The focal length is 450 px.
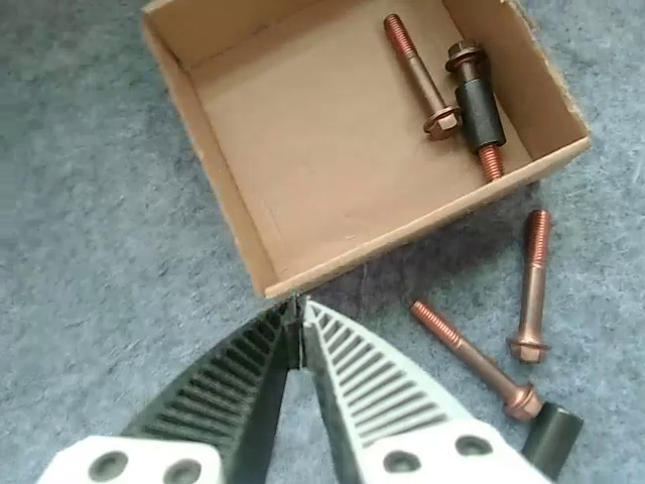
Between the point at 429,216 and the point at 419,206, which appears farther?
the point at 419,206

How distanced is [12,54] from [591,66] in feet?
1.136

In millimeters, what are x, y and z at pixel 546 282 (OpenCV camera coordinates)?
(115, 21, 235)

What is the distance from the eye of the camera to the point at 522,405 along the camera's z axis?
0.214 meters

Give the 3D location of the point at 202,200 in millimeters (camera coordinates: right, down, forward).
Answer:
(-69, -24, 261)

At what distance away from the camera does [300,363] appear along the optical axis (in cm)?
12.3

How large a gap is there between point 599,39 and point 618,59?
0.015 metres

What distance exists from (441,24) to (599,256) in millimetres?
152

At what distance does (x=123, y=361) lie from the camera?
0.252 metres

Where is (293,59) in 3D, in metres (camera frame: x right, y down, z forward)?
(-0.017, -0.105, 0.264)

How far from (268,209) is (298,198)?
0.059 feet

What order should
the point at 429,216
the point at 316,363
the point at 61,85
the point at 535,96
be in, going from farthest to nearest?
the point at 61,85
the point at 535,96
the point at 429,216
the point at 316,363

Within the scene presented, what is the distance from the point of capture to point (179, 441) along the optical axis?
0.078 metres

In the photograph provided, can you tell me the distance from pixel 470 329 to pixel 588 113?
13.2 cm

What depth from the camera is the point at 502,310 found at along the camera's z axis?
0.774ft

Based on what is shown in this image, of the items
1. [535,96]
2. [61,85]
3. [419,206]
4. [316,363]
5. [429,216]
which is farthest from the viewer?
[61,85]

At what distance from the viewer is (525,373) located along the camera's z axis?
23.1 cm

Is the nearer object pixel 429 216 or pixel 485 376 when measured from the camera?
pixel 429 216

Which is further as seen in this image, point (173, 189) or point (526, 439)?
point (173, 189)

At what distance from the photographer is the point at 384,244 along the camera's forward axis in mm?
195

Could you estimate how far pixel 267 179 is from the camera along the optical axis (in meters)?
0.255

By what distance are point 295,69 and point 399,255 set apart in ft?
0.402

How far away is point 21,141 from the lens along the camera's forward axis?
27.8cm
